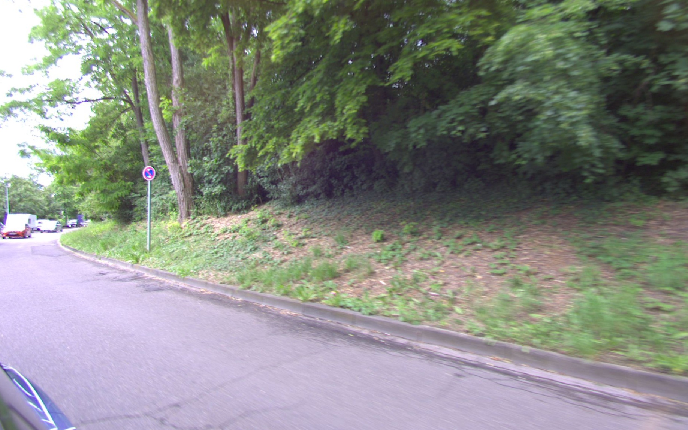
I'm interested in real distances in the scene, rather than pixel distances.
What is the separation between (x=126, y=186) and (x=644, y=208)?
67.9ft

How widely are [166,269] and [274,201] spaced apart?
4.81 m

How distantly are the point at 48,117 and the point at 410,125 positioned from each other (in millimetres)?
19549

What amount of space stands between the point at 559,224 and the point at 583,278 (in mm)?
1687

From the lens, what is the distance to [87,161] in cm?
1784

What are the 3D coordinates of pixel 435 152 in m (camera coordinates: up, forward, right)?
(1.56, 9.67, 2.36)

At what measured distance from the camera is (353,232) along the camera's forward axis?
325 inches

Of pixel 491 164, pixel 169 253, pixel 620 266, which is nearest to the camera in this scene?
pixel 620 266

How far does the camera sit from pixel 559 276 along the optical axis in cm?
494

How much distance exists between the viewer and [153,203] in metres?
17.1

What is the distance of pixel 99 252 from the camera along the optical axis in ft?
44.9

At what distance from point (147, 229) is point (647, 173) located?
1575 centimetres

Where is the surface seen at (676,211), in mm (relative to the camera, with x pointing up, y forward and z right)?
(61, 5723, 4956)

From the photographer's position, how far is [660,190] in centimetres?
648

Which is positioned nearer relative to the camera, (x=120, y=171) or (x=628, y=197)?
(x=628, y=197)

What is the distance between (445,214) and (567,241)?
2.53 m

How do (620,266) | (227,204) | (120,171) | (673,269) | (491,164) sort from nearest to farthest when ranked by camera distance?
(673,269) → (620,266) → (491,164) → (227,204) → (120,171)

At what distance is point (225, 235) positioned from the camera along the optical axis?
10.6 meters

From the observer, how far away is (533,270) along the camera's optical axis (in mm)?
5255

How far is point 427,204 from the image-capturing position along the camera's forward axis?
891cm

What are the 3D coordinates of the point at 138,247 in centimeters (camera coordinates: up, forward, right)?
(-102, 1207, -675)

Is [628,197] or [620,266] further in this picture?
[628,197]

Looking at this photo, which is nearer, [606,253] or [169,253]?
[606,253]
